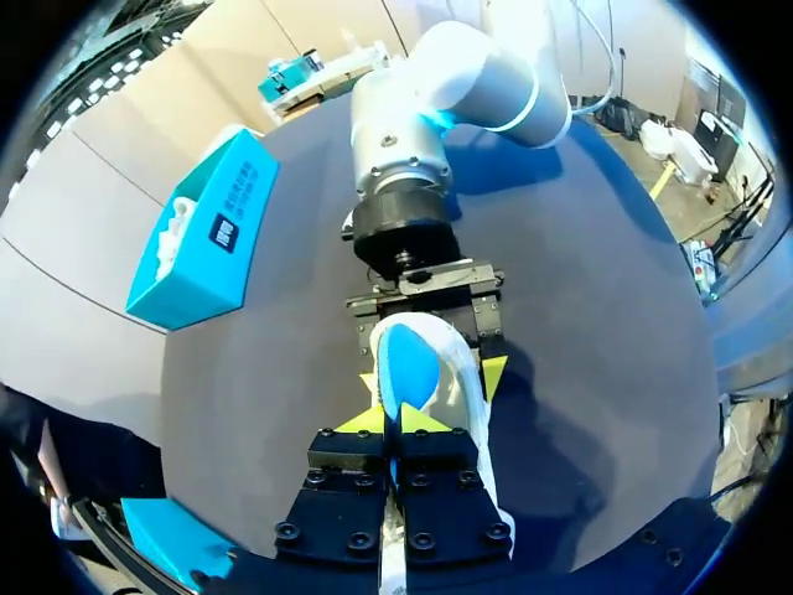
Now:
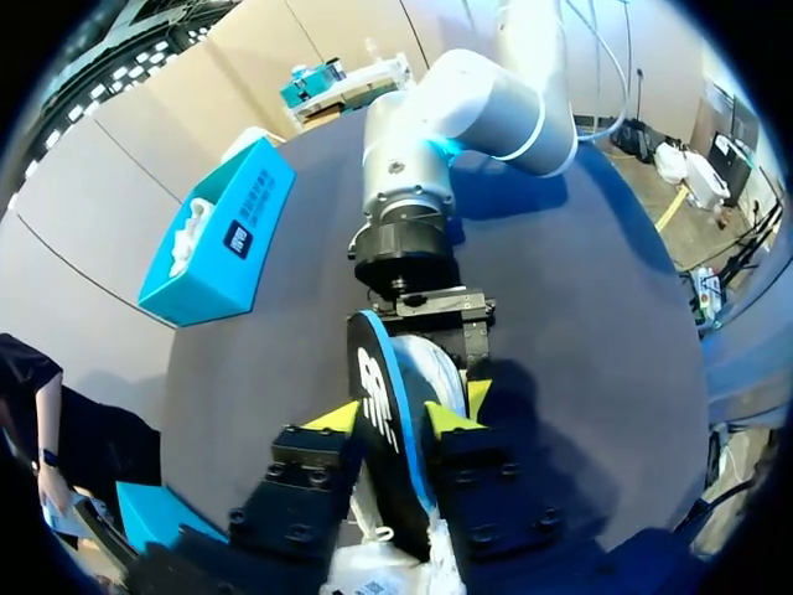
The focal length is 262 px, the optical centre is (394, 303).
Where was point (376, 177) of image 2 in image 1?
[367, 153]
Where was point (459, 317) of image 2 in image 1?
[467, 292]
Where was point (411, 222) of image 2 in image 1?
[412, 191]
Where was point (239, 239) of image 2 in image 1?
[225, 233]
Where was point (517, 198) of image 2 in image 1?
[511, 172]
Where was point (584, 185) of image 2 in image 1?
[578, 157]
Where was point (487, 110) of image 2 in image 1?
[481, 80]
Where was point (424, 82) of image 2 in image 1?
[412, 56]
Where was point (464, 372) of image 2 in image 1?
[476, 351]
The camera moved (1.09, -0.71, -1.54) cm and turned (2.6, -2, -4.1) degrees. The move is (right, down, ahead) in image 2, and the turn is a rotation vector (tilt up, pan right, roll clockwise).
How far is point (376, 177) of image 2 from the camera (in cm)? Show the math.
Same point in image 1: (367, 153)
Lens distortion: too large to triangulate
Depth by eye ≈ 23.5 cm
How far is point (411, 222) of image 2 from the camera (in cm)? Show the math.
Same point in image 1: (412, 191)
Lens distortion: too large to triangulate
Depth by eye ≈ 17.2 cm
